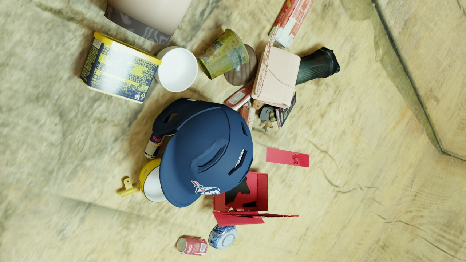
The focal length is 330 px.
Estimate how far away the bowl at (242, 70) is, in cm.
93.1
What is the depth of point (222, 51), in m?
0.788
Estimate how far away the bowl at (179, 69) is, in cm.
78.5
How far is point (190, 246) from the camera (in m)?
1.046
